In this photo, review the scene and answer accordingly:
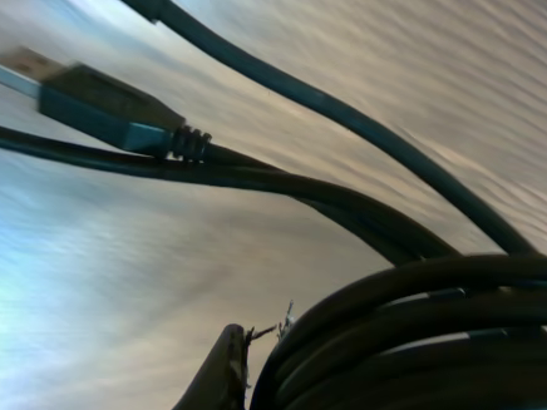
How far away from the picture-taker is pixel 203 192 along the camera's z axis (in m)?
0.202

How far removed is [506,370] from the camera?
60 millimetres

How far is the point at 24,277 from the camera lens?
17.6 cm

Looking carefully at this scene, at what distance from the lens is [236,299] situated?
248mm

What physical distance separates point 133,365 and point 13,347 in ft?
0.213

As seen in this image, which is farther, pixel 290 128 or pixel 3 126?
pixel 290 128

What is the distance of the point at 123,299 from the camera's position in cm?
20.7

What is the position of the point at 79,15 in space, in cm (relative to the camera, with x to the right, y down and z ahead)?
(-6.8, -6.7, 14.2)

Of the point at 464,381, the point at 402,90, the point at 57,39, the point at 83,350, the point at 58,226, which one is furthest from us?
the point at 402,90

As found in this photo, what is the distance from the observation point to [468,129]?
0.939ft

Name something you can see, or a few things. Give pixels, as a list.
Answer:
- coiled cables (471,342)
- silver-tipped plug (77,93)

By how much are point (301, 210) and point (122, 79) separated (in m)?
0.124

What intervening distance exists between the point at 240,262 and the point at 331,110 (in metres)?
0.099

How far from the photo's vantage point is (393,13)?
208mm

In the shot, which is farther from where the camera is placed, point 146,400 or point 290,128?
point 146,400

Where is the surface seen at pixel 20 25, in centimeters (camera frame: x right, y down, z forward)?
(-8.5, -6.0, 13.5)

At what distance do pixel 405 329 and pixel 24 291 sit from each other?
173mm

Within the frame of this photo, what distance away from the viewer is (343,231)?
0.883 ft
